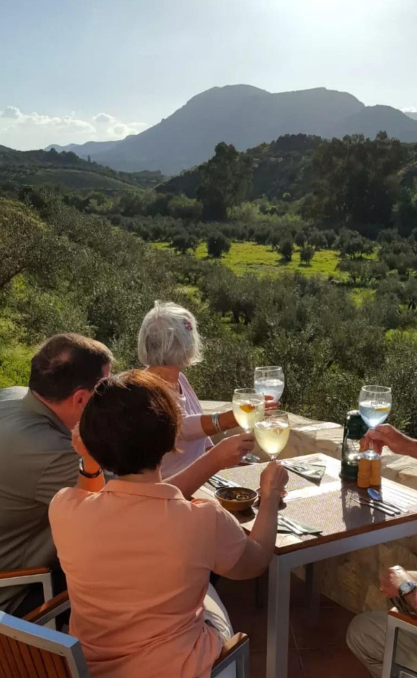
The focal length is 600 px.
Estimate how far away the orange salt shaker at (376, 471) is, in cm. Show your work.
Edges: (375, 458), (375, 488)
Physical size across the view ~ 10.3 cm
Size in the image = 488 - 458 = 30 px
Distance = focal length * physical size / size in the image = 600 * 10.3 / 30 = 206.0 cm
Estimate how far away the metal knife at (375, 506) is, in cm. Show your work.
Edges: (355, 498), (400, 514)
Physical size across the view ~ 14.9 cm
Size in the image = sqrt((400 - 355)**2 + (514 - 498)**2) = 48 px
Distance = focal length * physical size / size in the image = 600 * 14.9 / 48 = 186.2 cm
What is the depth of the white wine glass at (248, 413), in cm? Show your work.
Edges: (247, 388), (248, 432)
Physical size across the view ~ 13.7 cm
Size in the image = sqrt((248 - 247)**2 + (432 - 388)**2) = 44 px
Distance = focal length * physical size / size in the image = 600 * 13.7 / 44 = 186.8 cm
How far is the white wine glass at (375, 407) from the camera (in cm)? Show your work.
Edges: (372, 385), (372, 429)
Physical size across the view ~ 14.1 cm
Size in the image = 429 - 385 = 44 px
Distance = focal length * physical size / size in the image = 600 * 14.1 / 44 = 192.3 cm
